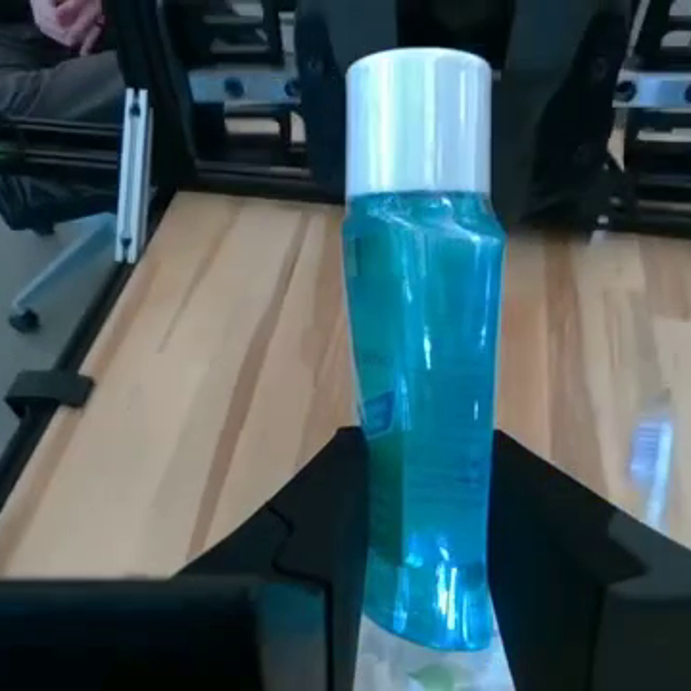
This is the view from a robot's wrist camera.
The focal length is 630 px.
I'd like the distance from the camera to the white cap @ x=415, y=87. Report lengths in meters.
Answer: 0.091 meters
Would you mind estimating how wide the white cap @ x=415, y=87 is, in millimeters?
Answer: 22 millimeters
